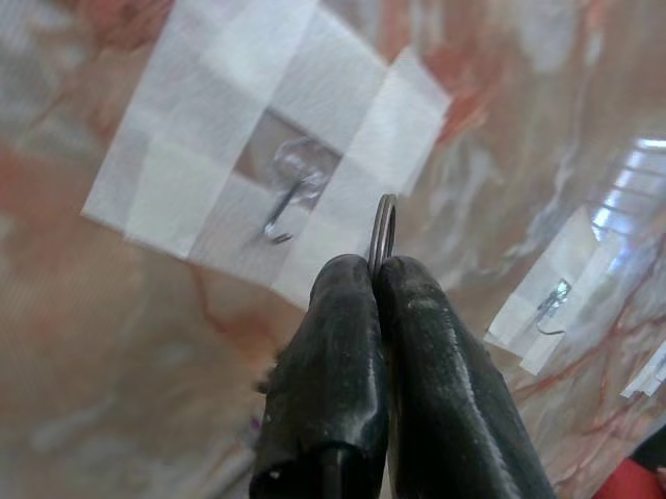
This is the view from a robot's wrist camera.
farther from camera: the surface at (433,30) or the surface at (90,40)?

surface at (433,30)

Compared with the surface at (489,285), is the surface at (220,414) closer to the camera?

Yes

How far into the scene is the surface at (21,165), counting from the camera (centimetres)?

10.5

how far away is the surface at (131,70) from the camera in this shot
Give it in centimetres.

10.7

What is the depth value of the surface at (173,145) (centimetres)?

12.1

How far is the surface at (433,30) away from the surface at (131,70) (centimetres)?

9.6

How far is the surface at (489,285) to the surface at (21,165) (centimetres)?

20.9

